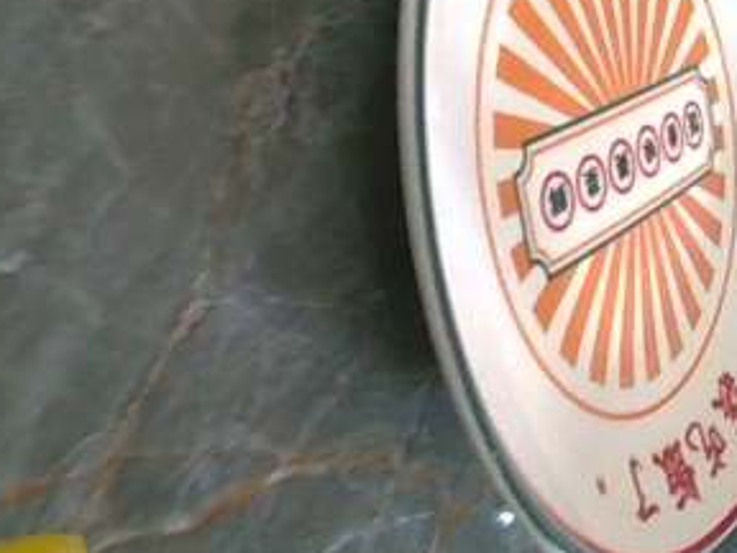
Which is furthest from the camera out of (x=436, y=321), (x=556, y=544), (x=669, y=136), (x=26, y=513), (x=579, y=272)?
(x=669, y=136)

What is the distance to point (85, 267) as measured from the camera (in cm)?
12.1

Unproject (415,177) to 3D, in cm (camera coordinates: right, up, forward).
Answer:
(0.6, 1.3, 13.6)

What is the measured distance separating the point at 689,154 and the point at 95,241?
14.9 cm

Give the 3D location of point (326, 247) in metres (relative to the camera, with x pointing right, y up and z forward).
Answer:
(-0.006, 0.005, 0.151)

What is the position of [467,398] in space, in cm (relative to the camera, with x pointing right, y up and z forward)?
(1.4, -1.7, 14.4)

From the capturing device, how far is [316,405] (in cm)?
15.0

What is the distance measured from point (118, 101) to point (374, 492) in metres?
0.073

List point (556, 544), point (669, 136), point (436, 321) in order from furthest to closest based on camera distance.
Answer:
point (669, 136), point (556, 544), point (436, 321)

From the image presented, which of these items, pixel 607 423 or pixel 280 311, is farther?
pixel 607 423

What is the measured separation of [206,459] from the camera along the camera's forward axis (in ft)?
0.442

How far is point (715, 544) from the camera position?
0.210 metres

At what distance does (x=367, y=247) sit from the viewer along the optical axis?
158mm

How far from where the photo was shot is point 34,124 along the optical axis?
11.5 cm

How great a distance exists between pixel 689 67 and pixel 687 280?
48 millimetres

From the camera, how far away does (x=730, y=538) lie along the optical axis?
0.215 m

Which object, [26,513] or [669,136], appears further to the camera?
[669,136]

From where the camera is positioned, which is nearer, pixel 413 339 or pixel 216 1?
pixel 216 1

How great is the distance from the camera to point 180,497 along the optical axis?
13.2 centimetres

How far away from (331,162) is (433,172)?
0.72 inches

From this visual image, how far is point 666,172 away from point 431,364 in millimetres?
80

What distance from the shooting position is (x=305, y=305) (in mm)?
148

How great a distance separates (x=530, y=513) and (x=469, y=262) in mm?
40
